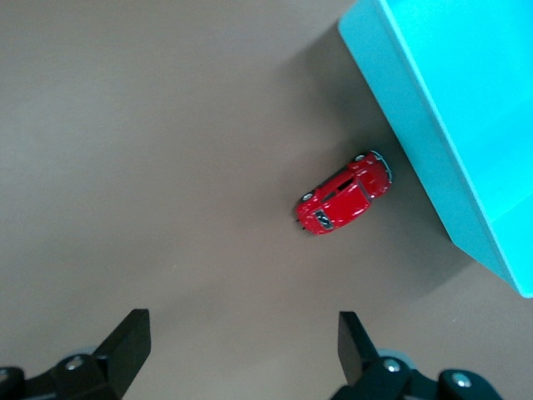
Does the extended centerline of the gripper come within 50 millimetres of the car at pixel x=339, y=200?
nope
Left of the end effector or right of it, where's the blue box at pixel x=446, y=66? Answer in a sentence.
The lateral correction needed for the blue box at pixel x=446, y=66 is to the right.
How far forward until the jaws are level with the blue box at pixel x=446, y=66? Answer in a sentence.
The remaining forward travel before the fingers are even with the blue box at pixel x=446, y=66 is 191 millimetres.
